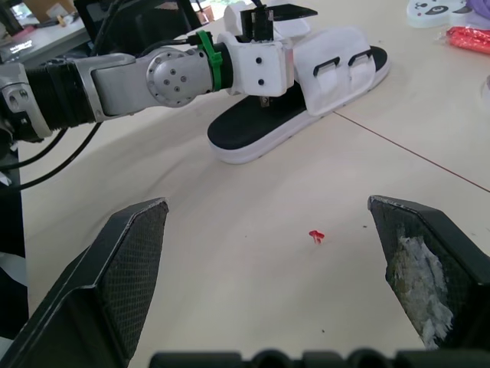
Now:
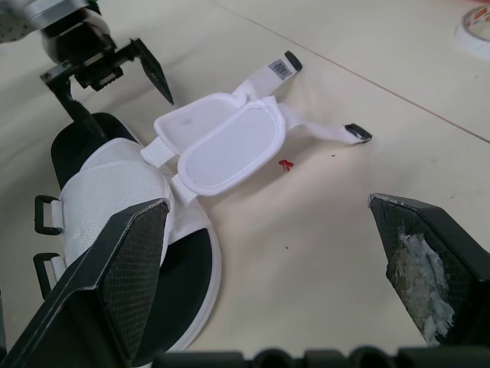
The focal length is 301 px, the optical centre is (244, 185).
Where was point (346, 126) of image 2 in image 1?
hidden
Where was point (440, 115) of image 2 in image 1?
[477, 181]
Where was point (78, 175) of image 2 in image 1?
hidden
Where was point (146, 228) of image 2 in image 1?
on the gripper
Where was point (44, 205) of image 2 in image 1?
hidden
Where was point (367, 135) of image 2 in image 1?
hidden
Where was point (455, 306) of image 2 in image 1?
on the gripper
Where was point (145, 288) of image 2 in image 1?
on the gripper
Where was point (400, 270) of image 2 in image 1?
on the gripper
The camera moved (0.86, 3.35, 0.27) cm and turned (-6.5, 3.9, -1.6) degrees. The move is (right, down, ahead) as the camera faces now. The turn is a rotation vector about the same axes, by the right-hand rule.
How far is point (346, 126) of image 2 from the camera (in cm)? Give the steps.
In image 1: hidden, so can't triangulate
Estimated depth ≈ 25.8 cm
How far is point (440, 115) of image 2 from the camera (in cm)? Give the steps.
In image 1: (477, 181)
Lens distortion: too large to triangulate
Estimated depth ≈ 25.2 cm
